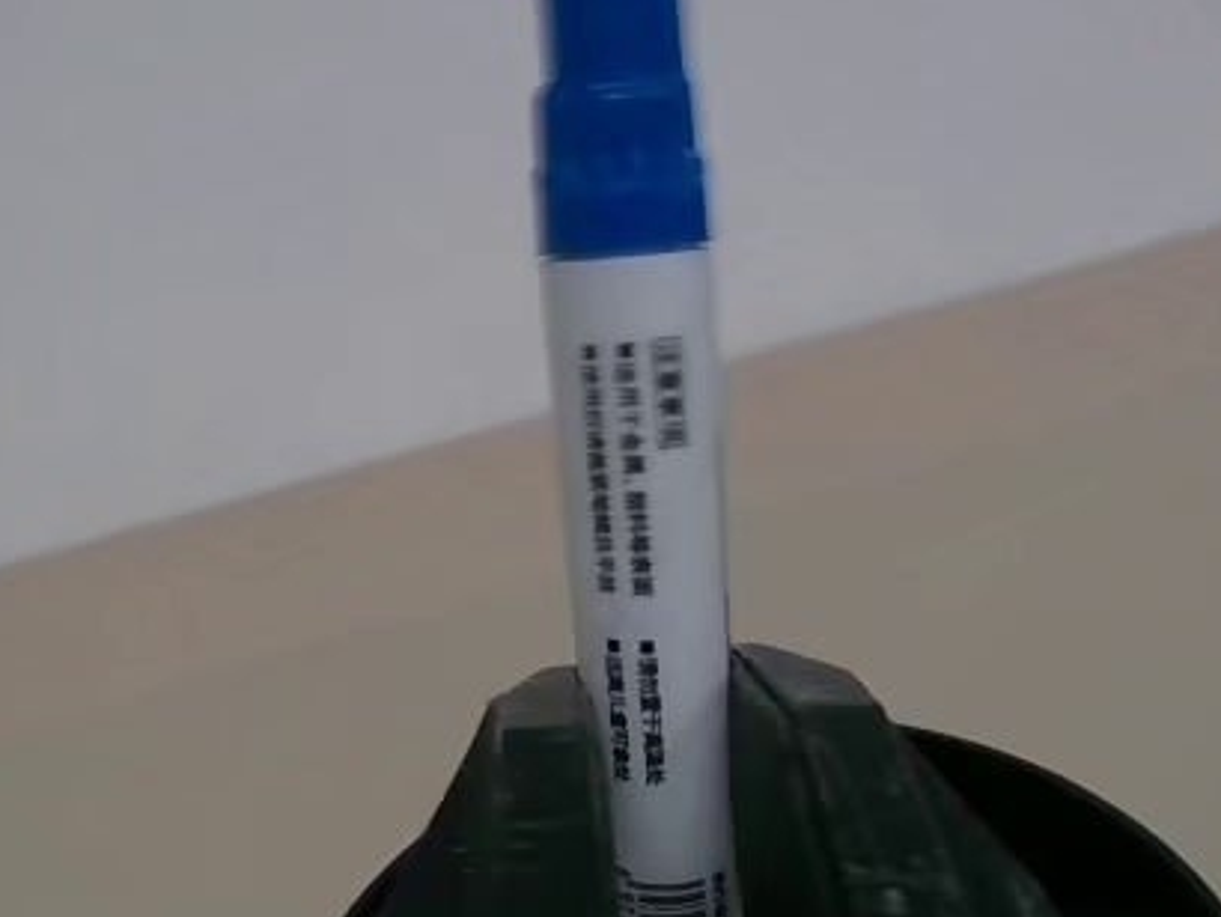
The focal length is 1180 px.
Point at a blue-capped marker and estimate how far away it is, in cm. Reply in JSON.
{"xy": [620, 174], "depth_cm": 8.1}
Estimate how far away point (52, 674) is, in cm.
43.1
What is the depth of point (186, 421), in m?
0.509
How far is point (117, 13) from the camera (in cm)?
43.5
